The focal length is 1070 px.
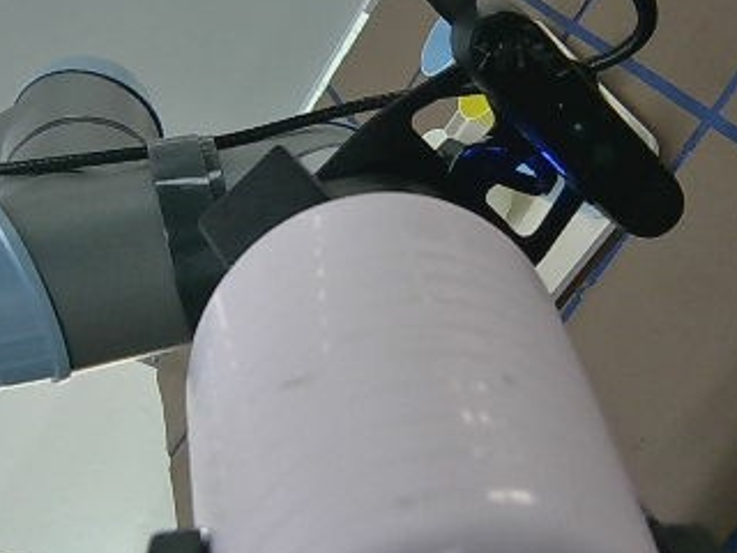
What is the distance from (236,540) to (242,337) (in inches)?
1.57

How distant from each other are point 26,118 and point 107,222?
12.4 cm

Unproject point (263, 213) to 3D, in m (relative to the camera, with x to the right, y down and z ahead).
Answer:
(-0.025, -0.015, 0.259)

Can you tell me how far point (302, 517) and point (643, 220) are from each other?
218 mm

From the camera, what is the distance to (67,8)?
185.8 centimetres

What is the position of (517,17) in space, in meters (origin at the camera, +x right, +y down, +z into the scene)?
(0.044, -0.077, 0.313)

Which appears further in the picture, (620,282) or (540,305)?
(620,282)

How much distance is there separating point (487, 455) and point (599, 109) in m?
0.200

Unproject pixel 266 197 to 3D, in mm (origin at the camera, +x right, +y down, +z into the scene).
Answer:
(-25, -20, 265)

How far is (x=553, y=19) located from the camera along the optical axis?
1000mm

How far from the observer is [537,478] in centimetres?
13.4

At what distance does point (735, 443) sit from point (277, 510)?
54.9 cm

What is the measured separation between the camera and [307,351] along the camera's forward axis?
0.528 feet

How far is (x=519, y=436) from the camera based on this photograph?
0.141 metres

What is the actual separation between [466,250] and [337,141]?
0.230 metres

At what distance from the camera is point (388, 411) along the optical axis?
0.144 metres

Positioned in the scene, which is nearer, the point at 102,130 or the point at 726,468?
the point at 102,130

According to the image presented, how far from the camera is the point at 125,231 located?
1.288ft

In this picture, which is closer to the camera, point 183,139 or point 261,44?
point 183,139

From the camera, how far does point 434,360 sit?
0.153 meters

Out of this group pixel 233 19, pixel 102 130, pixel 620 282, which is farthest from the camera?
pixel 233 19

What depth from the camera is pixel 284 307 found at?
17.2 centimetres

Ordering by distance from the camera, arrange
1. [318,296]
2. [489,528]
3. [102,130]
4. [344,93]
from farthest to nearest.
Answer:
[344,93], [102,130], [318,296], [489,528]
